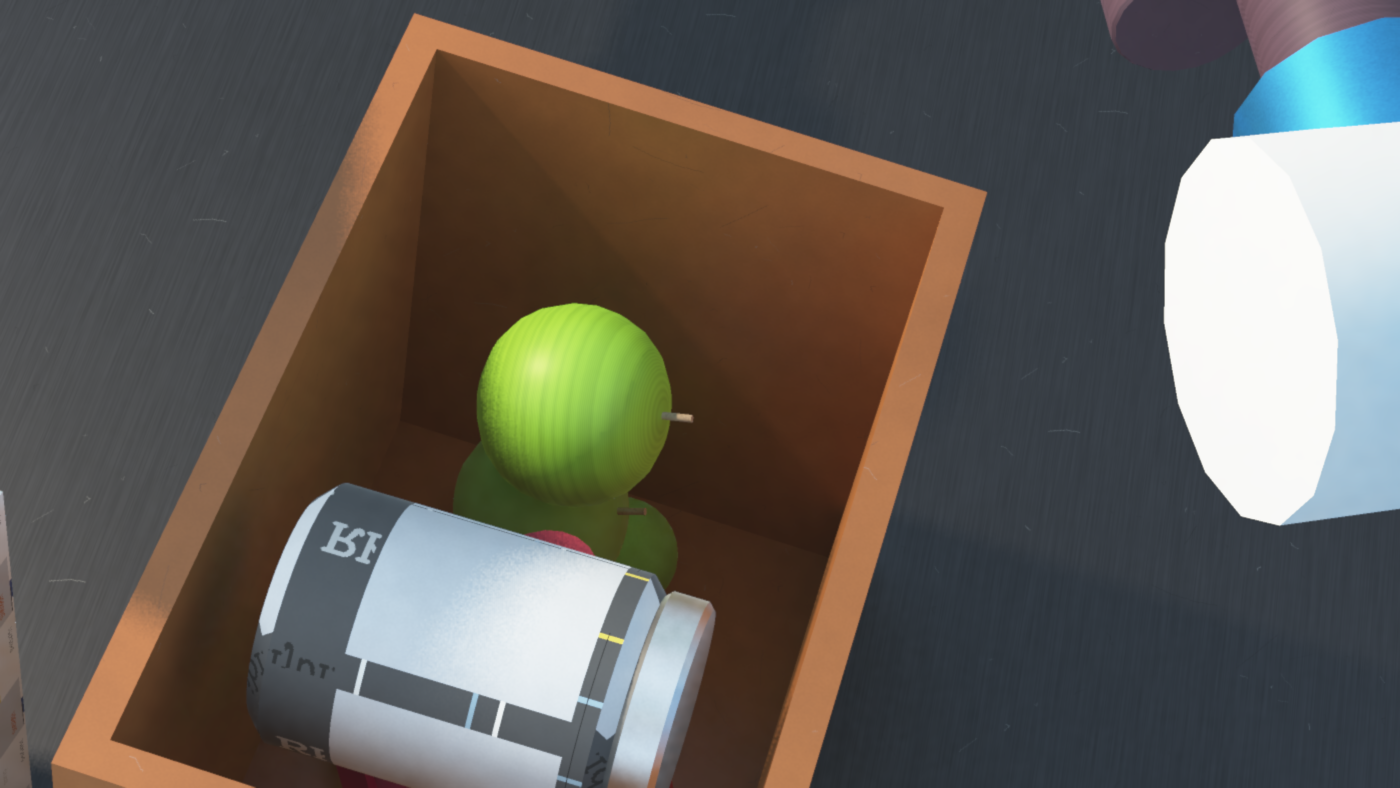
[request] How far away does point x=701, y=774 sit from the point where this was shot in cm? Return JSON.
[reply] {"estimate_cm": 107.0}
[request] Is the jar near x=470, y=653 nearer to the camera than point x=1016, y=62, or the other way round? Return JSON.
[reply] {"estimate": "jar near x=470, y=653"}
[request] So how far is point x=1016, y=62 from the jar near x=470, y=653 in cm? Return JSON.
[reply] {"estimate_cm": 56.4}
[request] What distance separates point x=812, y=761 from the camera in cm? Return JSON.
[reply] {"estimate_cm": 83.1}
